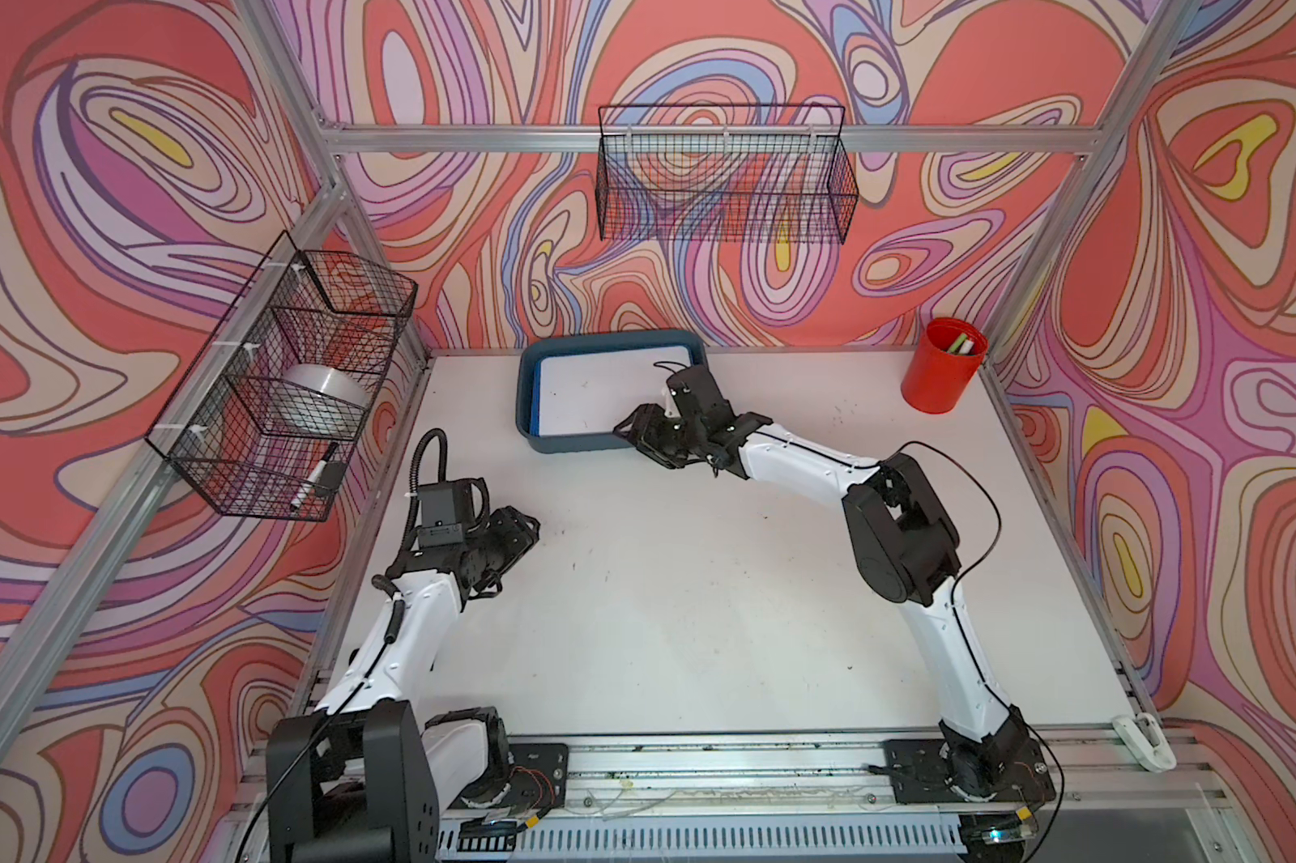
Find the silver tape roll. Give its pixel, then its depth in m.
(333, 396), 0.708 m
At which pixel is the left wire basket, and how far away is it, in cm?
(273, 404), 71.6 cm
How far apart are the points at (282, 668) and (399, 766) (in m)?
0.573
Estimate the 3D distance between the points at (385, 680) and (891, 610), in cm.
70.7
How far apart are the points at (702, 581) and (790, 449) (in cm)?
32.6
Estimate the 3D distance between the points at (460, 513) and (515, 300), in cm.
58.1
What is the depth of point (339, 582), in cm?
96.7
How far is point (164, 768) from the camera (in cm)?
64.1
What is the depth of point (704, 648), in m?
0.860
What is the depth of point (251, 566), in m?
0.784
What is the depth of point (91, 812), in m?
0.561
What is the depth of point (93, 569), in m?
0.536
